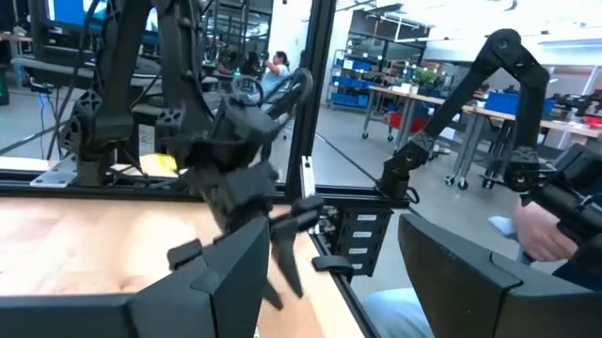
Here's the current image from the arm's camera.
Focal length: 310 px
Q1. Between pixel [154, 207] and pixel [336, 279], what's closest to the camera? Tell me briefly.
A1. It's pixel [336, 279].

Q2. From this vantage point, how far off is pixel [447, 15]? Tell me briefly.
A2. That's 15.3 ft.

Q3. Depth-wise, pixel [143, 166] or pixel [378, 59]: which comes first? Tell me briefly.
A3. Pixel [143, 166], it seems.

Q4. Compute the depth of pixel [406, 33] in camera coordinates. Tell me briefly.
A4. Estimated at 16.2 ft.

